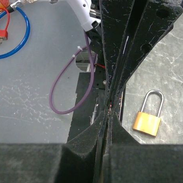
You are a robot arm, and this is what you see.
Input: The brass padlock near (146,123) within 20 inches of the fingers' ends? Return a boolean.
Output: true
